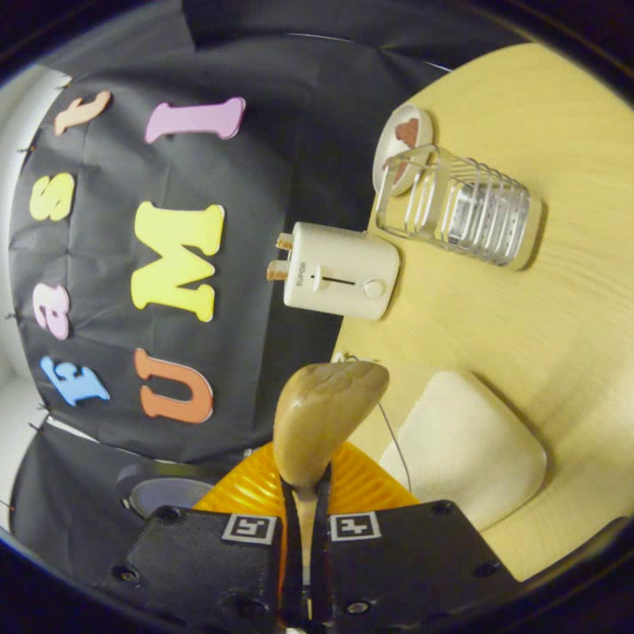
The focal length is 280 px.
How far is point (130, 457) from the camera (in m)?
0.93
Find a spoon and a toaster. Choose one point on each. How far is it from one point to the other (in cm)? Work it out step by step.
Spoon: at (322, 414), depth ≈ 8.8 cm
Toaster: at (338, 271), depth ≈ 38.3 cm
Offset in the image plane ≈ 12.3 cm
Depth offset = 38.3 - 8.8 = 29.5 cm
Straight-line distance = √(offset in the image plane² + depth offset²) = √(12.3² + 29.5²) = 32.0 cm
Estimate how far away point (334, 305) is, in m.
0.41
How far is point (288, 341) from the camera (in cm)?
81.8
